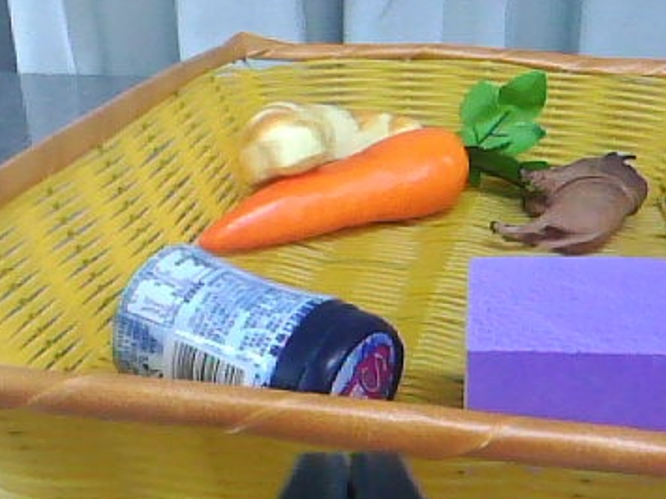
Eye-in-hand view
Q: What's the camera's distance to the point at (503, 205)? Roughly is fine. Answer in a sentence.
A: The point at (503, 205) is at a depth of 0.47 m.
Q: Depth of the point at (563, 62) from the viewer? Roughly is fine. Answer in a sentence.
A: The depth of the point at (563, 62) is 0.52 m.
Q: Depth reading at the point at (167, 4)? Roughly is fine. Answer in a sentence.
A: The estimated depth of the point at (167, 4) from the camera is 0.77 m.
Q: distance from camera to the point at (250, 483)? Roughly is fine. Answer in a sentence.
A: The distance between the lens and the point at (250, 483) is 0.20 m.
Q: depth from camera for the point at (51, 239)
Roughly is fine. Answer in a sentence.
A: The camera's distance to the point at (51, 239) comes out to 0.32 m.
